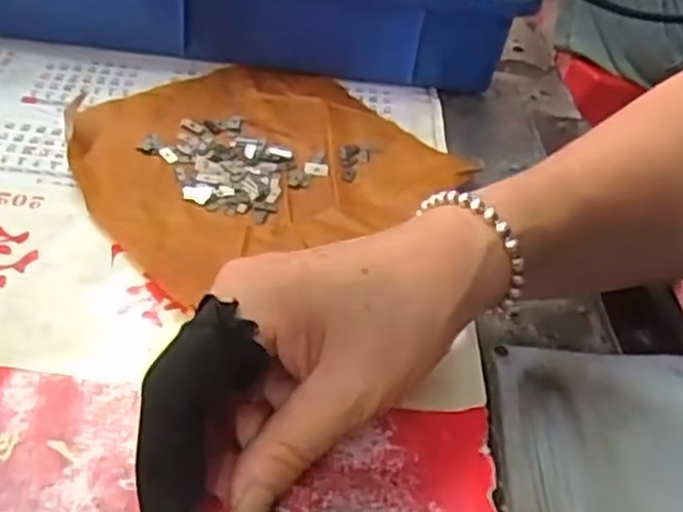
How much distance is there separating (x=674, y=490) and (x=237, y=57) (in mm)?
361

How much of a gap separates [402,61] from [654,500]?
311 mm

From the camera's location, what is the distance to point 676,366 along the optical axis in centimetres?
34.6

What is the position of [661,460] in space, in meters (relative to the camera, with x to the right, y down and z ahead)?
(0.119, 0.076, 0.311)

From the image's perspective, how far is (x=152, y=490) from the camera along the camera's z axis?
0.805 ft

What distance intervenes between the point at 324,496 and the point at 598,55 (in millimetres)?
799

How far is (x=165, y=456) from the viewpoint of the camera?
24.5 centimetres

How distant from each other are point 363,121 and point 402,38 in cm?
6.3

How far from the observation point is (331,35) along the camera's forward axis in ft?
1.637

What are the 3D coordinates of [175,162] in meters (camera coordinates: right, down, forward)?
(-0.092, -0.051, 0.429)

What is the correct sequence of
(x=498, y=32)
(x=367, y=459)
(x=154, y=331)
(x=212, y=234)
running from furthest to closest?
(x=498, y=32)
(x=212, y=234)
(x=154, y=331)
(x=367, y=459)

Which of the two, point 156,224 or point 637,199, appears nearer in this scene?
point 637,199

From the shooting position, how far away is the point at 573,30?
0.936 m

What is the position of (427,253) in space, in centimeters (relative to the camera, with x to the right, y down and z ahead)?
(3.0, -0.1, 27.8)

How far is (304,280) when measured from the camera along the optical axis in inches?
10.03

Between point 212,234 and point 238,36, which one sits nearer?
point 212,234

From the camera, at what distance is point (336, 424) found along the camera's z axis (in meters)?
0.261

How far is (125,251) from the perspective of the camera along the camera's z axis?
0.368 meters

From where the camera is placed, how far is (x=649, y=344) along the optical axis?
36.2 centimetres

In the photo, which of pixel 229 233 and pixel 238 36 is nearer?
pixel 229 233

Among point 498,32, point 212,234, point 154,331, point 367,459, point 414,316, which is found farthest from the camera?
point 498,32

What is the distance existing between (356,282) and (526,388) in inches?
4.08

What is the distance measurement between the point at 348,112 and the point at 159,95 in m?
0.118
